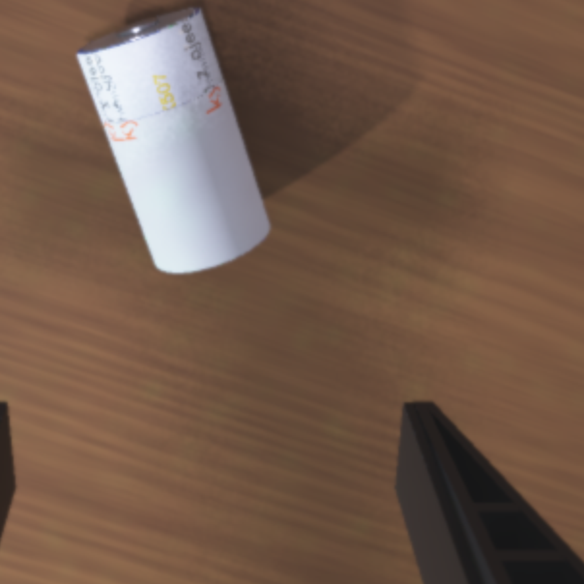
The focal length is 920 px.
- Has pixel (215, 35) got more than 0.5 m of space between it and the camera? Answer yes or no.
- No.
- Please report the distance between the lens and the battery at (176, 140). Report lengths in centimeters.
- 22.3 cm.
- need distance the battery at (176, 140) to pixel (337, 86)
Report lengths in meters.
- 0.054 m.
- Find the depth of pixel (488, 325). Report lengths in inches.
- 11.3 in.
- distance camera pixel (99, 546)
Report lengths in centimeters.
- 31.2 cm.
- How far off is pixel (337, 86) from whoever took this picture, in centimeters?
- 25.4 cm.
